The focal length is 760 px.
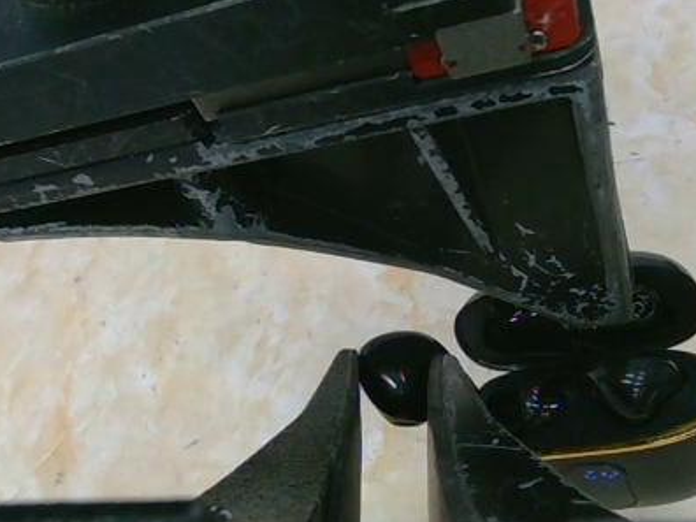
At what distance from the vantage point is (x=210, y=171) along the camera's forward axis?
4.74 inches

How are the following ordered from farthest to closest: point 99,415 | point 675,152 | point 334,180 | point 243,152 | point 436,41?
point 99,415 → point 675,152 → point 334,180 → point 243,152 → point 436,41

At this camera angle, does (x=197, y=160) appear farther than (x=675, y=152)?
No

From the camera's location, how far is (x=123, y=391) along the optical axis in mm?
403

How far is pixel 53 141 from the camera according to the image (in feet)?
0.361

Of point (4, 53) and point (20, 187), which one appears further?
point (20, 187)

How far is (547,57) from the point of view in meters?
0.087

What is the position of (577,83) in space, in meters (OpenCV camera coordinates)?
(0.027, -0.021, 0.089)

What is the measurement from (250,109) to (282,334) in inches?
10.89

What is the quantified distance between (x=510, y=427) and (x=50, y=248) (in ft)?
1.367

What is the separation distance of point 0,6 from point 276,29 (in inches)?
1.69

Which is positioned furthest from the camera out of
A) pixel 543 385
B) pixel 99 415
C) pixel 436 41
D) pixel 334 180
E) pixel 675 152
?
pixel 99 415

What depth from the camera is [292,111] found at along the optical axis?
98mm

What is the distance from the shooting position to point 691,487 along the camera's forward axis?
14.6cm

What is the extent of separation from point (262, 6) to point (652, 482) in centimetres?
11.9

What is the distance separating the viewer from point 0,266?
52.0 cm

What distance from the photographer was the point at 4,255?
20.67 inches

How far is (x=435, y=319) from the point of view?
1.084 feet

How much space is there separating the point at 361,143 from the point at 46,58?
5.1cm

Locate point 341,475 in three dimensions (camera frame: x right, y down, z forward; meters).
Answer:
(-0.001, 0.026, 0.091)

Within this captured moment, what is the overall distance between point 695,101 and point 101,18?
29.5 cm

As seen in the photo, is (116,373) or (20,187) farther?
(116,373)

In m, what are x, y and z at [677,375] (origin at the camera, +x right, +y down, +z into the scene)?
(0.064, 0.022, 0.142)
